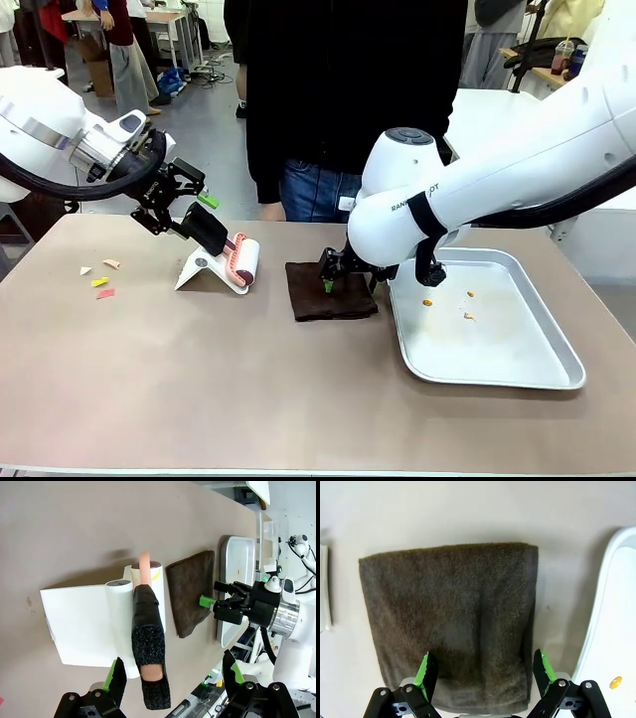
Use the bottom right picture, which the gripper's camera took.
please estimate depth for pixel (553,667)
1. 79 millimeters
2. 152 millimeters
2. 152 millimeters

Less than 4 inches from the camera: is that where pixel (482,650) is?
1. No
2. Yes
1. No

